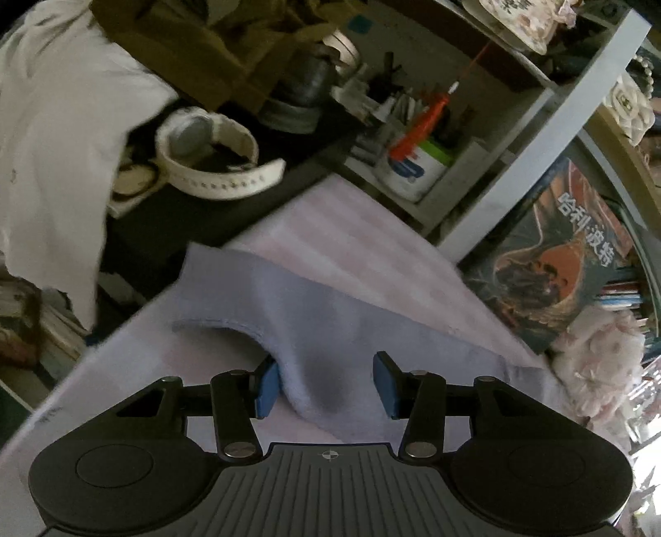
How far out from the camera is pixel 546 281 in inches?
13.46

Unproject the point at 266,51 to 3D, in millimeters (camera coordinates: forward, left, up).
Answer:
(191, 52, 186)

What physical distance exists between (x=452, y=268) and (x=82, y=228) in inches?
15.78

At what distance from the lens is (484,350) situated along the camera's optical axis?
28.0cm

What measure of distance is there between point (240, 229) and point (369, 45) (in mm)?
557

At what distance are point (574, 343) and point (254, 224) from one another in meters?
0.483

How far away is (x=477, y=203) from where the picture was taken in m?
0.355

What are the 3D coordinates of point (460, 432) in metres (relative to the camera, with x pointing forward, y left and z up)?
(0.198, -0.097, -0.110)

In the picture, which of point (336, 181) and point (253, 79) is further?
point (336, 181)

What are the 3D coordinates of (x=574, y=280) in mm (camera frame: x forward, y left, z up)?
(325, -330, 7)

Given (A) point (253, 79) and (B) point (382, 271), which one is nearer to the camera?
(A) point (253, 79)

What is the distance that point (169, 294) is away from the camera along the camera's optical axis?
0.155 m

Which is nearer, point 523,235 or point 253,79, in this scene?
point 253,79

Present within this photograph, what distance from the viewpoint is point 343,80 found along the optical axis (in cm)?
37.6

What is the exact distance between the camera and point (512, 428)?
6.1 centimetres

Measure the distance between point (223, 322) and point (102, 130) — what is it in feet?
0.482

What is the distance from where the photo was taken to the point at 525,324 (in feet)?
1.196

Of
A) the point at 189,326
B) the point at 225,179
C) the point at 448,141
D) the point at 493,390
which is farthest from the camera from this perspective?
the point at 448,141

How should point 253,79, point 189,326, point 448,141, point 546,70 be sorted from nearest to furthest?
1. point 189,326
2. point 253,79
3. point 546,70
4. point 448,141

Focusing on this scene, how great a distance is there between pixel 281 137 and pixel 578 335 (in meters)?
0.495

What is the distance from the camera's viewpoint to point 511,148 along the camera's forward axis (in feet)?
1.101

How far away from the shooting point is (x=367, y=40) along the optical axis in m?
0.495

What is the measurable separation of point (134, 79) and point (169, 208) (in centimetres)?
10.7
